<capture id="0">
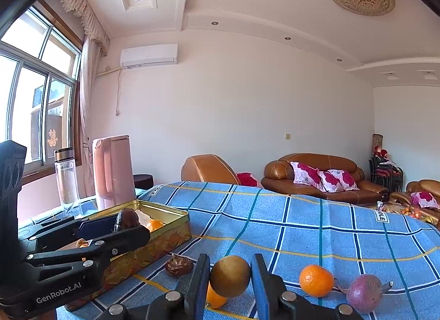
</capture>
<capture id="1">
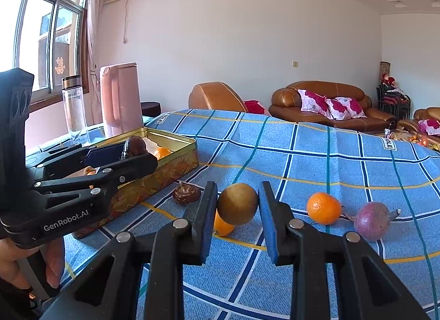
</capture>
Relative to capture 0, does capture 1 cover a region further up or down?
Down
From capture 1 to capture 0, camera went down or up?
Up
